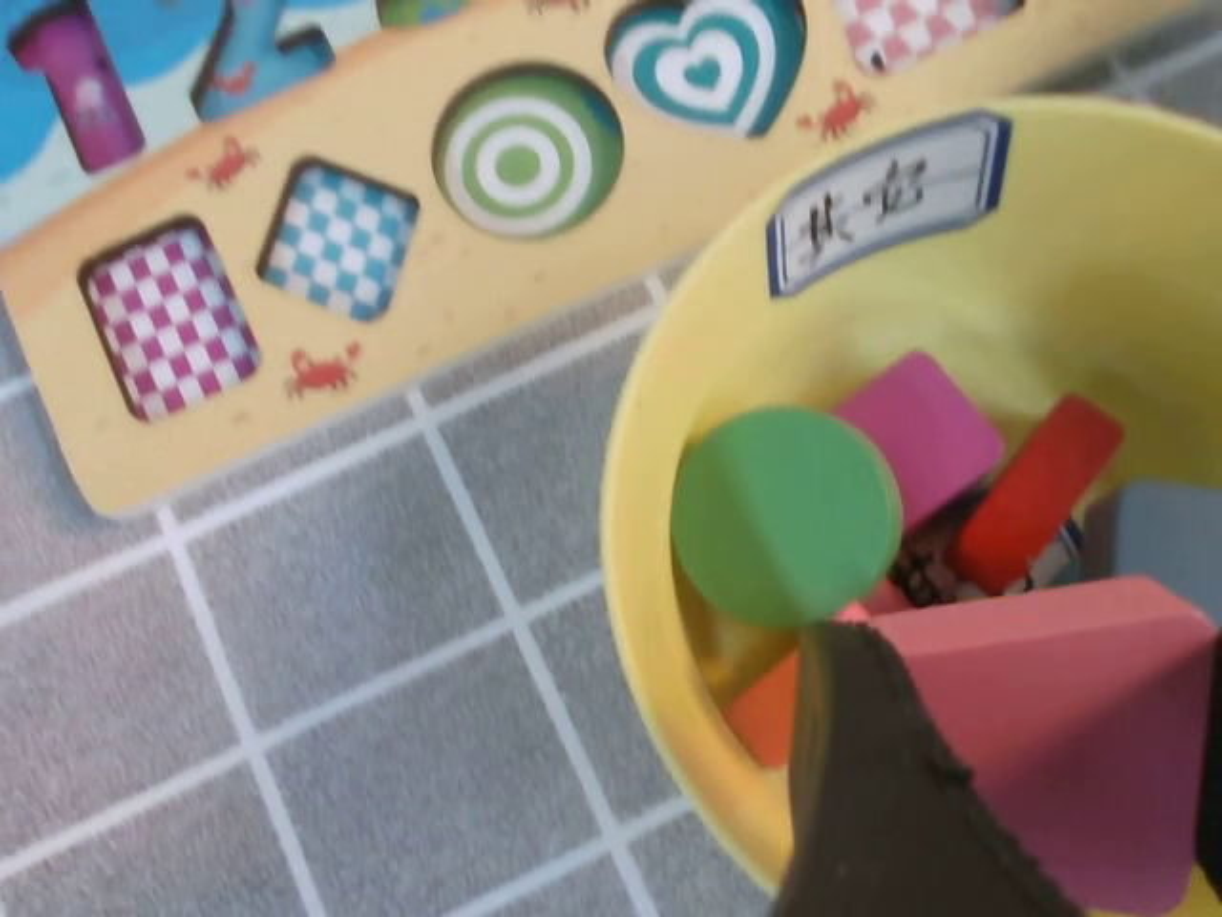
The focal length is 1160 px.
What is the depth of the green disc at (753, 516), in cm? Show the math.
True size ≈ 3.3 cm
Endpoints: (673, 516), (900, 516)
Apparent size = 900 - 673 = 227 px
Distance = focal length * true size / apparent size = 1160 * 3.3 / 227 = 16.9 cm
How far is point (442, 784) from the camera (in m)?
0.18
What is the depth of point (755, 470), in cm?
16.9
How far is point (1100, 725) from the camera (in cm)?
11.4
